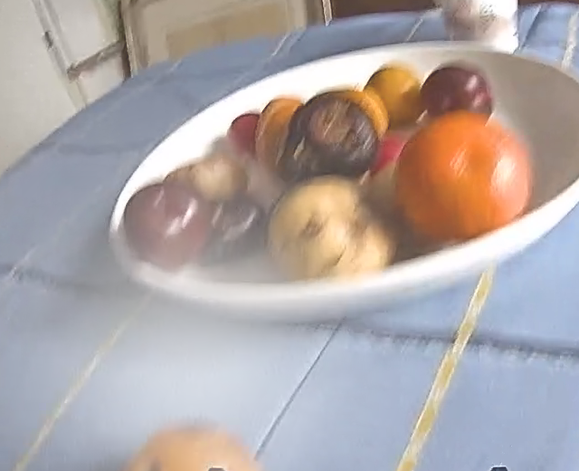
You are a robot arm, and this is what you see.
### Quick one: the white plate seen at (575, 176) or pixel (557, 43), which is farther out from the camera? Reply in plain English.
Measured from the camera, the farther of pixel (557, 43) and the white plate seen at (575, 176) is pixel (557, 43).

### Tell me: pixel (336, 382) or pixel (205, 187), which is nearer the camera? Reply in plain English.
For pixel (336, 382) versus pixel (205, 187), closer to the camera is pixel (336, 382).

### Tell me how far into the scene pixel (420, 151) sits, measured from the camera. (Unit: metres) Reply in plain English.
From the viewpoint of this photo, pixel (420, 151) is 0.180 meters away.

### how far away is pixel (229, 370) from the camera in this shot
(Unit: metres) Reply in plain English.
The image puts pixel (229, 370) at a depth of 0.215 meters.

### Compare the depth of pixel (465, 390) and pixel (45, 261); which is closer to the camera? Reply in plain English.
Weighing pixel (465, 390) against pixel (45, 261) for camera distance, the nearer is pixel (465, 390).

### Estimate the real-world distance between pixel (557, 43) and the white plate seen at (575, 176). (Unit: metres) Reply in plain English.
Taking depth into account, pixel (557, 43) and the white plate seen at (575, 176) are 0.273 meters apart.

